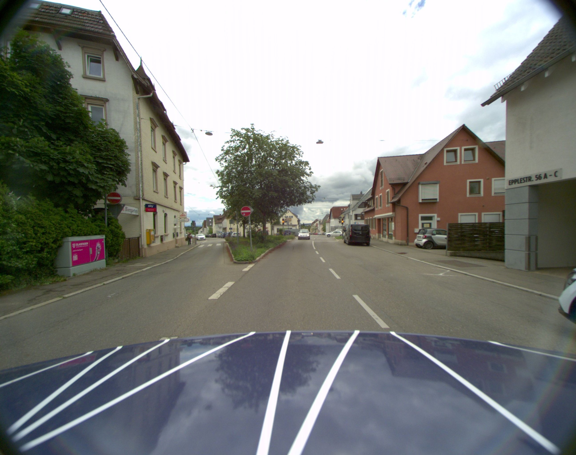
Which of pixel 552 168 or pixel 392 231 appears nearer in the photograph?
pixel 552 168

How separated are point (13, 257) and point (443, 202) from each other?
941 inches

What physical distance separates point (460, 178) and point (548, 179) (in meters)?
12.4

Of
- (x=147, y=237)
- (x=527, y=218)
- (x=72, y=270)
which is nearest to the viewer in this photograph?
(x=527, y=218)

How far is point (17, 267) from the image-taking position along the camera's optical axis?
19.4 feet

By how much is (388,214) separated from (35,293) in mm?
23474

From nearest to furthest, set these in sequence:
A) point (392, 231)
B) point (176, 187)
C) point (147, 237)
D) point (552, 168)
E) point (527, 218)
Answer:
point (552, 168) < point (527, 218) < point (147, 237) < point (392, 231) < point (176, 187)

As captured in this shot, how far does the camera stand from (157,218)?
1645 centimetres

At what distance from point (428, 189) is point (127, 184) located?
73.4 feet

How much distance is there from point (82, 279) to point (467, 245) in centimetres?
1771

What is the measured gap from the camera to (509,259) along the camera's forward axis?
24.1ft

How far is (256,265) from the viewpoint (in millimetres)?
9401

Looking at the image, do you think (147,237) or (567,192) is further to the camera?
(147,237)

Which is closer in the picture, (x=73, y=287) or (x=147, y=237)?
(x=73, y=287)

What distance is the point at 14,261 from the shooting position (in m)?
6.02

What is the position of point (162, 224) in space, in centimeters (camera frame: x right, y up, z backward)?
(-1105, 43, -1762)

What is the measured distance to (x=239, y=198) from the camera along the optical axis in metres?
18.2

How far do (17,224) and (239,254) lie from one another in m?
7.12

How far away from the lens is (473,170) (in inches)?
647

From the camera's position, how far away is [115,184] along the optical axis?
10346 millimetres

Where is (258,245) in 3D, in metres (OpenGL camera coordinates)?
(-2.25, -1.14, -14.69)

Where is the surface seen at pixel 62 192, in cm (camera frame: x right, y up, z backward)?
(-889, 145, -794)

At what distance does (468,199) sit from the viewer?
651 inches
